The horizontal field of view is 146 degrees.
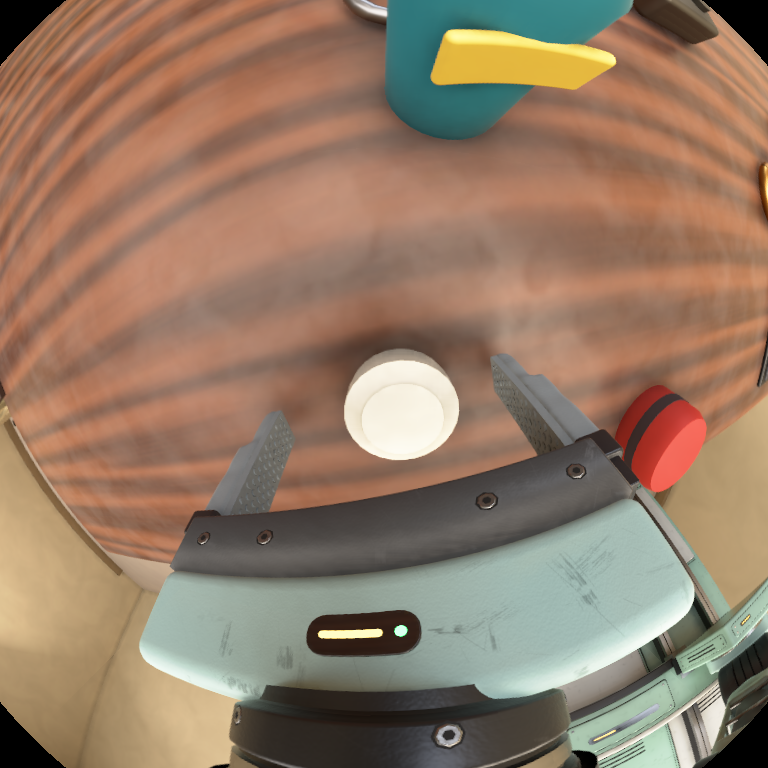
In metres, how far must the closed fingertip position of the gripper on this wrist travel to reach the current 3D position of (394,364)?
0.023

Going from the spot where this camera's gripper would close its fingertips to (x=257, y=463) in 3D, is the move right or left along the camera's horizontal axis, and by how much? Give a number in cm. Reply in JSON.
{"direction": "left", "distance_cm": 5.5}

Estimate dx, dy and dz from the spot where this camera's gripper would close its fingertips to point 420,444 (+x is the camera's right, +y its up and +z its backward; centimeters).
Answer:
(1.7, -2.2, 0.3)

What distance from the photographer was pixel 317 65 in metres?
0.088

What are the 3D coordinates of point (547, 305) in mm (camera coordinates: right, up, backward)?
(90, 43, -145)

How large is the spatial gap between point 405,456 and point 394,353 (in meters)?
0.055

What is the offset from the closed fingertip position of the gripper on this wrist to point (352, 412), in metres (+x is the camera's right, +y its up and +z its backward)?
(-0.017, -0.005, 0.007)

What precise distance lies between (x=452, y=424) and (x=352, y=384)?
55 mm

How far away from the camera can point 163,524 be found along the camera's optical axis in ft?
0.751

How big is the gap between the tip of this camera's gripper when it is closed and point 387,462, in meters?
0.054

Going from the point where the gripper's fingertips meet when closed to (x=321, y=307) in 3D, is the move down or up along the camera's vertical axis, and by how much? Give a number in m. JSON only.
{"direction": "up", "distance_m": 0.047}

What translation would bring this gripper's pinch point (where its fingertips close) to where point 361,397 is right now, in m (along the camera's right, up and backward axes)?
(-0.012, 0.002, 0.011)

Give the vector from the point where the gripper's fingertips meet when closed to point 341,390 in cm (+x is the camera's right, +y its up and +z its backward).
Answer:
(-2.5, 0.5, -1.3)

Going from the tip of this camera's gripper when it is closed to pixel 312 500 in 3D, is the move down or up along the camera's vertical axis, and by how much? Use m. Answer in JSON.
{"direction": "down", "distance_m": 0.076}

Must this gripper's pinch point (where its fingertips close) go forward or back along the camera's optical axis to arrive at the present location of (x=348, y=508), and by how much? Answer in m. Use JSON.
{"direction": "back", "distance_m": 0.089}

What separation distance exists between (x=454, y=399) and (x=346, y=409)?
0.053 m

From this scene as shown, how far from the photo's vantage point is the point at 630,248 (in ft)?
0.417

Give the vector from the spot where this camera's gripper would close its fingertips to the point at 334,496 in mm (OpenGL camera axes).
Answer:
(-36, -71, -48)

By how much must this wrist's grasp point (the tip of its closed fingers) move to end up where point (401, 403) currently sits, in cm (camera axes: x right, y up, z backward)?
(0.7, -0.1, 1.3)

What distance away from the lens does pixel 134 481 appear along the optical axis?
8.02 inches
